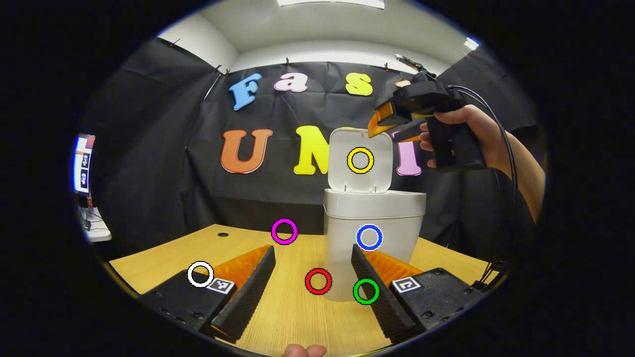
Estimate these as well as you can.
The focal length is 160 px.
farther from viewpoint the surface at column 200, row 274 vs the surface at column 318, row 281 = The surface at column 318, row 281.
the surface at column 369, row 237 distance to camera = 0.229 metres.
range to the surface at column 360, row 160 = 0.421 metres.
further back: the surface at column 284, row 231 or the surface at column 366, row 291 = The surface at column 284, row 231.
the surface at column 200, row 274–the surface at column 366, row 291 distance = 0.115 metres.
